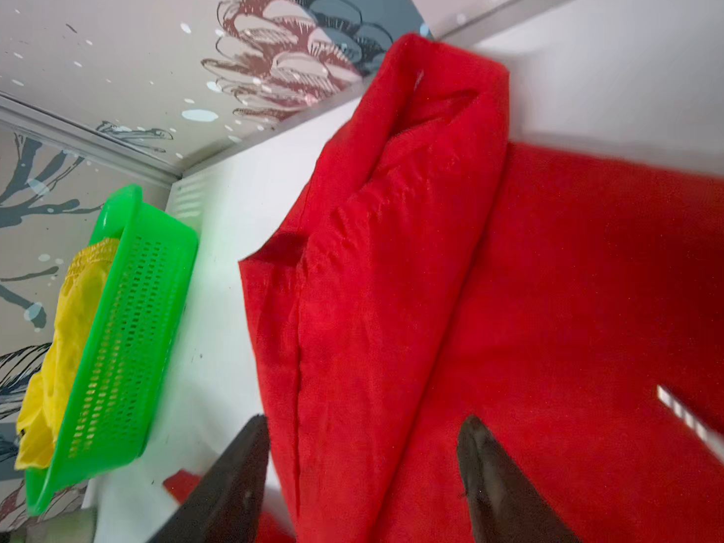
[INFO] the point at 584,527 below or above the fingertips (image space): below
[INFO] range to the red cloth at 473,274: 0.184 m
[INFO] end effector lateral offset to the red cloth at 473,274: right by 0.062 m
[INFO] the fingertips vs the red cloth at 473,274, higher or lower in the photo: lower
